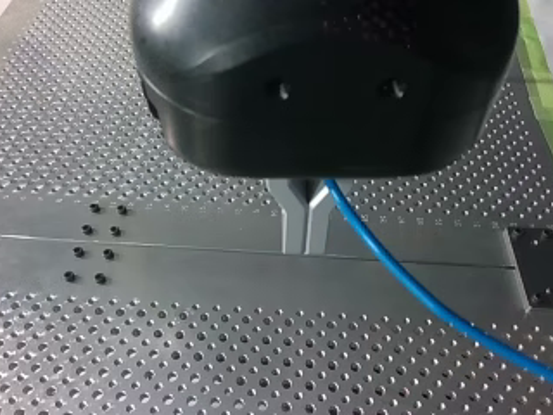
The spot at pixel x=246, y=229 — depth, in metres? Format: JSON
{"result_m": 0.563}
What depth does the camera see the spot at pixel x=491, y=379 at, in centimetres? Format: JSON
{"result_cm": 46.0}
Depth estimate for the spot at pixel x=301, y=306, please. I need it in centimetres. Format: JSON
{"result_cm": 50.2}
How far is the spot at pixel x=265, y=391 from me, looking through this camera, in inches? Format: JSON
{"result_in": 17.5}
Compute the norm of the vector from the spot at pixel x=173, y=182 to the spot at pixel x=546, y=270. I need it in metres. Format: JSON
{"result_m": 0.407}
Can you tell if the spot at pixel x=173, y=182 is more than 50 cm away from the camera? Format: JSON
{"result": true}
